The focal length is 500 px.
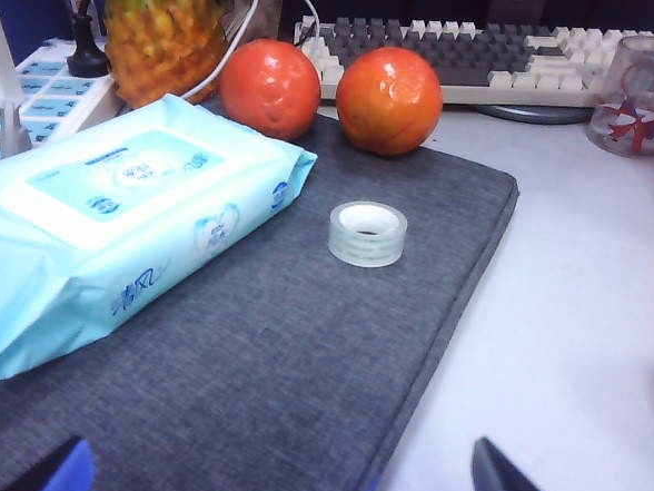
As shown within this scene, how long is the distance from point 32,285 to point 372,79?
24.8 centimetres

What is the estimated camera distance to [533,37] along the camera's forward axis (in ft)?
1.835

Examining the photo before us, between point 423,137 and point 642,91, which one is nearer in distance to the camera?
point 423,137

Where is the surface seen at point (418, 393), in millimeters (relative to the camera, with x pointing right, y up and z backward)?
(42, -68, -234)

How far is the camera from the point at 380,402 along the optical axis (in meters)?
0.219

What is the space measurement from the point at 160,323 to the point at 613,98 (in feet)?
1.429

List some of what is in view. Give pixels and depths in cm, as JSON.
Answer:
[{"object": "tape roll", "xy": [368, 232], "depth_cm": 29.3}]

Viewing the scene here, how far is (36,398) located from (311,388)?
114 mm

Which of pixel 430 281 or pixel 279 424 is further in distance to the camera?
pixel 430 281

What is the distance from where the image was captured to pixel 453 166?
387mm

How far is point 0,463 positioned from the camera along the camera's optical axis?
188 millimetres

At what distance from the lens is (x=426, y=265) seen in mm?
295

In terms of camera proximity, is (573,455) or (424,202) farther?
(424,202)

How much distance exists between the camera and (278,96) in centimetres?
36.1

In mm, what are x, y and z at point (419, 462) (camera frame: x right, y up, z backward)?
(41, -96, -225)

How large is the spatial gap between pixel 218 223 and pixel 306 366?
8.9 cm

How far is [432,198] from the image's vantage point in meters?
0.352

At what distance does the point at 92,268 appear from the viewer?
0.214 m
